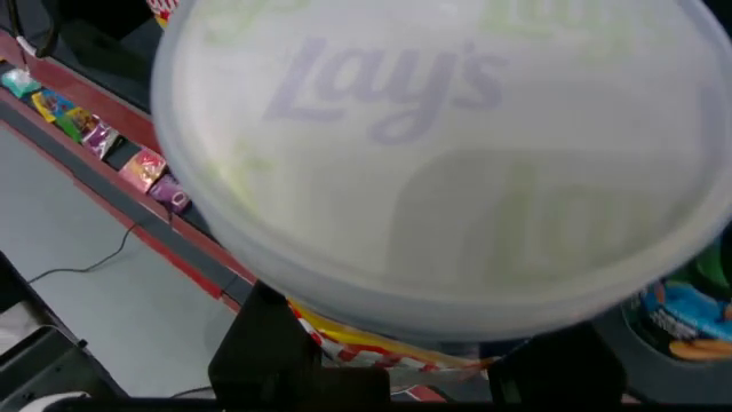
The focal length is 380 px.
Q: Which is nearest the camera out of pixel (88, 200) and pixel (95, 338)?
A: pixel (95, 338)
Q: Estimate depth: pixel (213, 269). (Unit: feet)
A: 3.9 ft
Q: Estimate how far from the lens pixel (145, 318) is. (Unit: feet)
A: 4.0 ft
